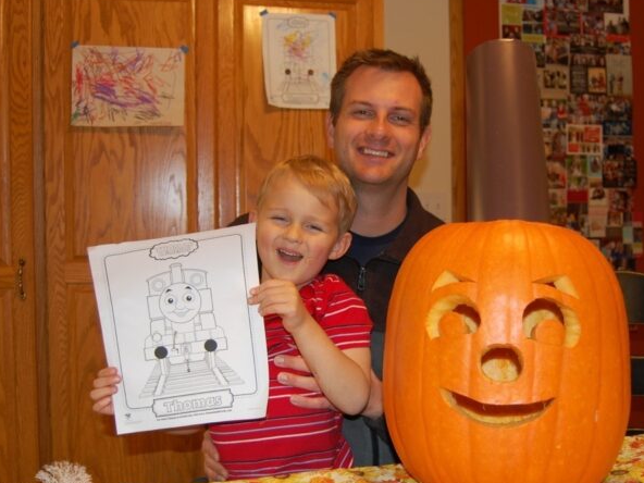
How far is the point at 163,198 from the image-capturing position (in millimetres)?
1981

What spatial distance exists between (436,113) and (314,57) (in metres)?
0.79

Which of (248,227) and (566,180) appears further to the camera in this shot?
(566,180)

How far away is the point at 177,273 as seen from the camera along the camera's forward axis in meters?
0.81

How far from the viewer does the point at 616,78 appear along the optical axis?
284 centimetres

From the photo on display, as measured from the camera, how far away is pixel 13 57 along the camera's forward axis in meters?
1.90

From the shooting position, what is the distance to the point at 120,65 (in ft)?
6.36

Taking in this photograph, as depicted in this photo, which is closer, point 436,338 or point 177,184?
point 436,338

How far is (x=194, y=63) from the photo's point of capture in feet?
6.51

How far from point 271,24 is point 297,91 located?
224mm

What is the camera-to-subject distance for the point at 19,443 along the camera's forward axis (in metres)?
1.91

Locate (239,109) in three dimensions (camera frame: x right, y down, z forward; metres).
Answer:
(-0.26, -0.42, 2.01)

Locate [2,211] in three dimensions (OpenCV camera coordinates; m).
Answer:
(-0.94, -0.09, 1.90)

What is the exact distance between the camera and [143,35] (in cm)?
195

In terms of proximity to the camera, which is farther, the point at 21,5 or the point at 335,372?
the point at 21,5

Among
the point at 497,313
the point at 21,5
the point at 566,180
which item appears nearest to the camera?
the point at 497,313

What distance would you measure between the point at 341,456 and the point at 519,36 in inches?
89.0

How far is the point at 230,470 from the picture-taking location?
1036 millimetres

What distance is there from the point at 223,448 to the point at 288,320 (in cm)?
30

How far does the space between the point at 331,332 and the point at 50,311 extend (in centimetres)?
124

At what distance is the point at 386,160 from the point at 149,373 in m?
0.79

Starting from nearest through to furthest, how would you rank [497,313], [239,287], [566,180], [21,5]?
[497,313] → [239,287] → [21,5] → [566,180]

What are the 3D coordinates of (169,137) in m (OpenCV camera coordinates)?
(-0.47, -0.32, 1.98)
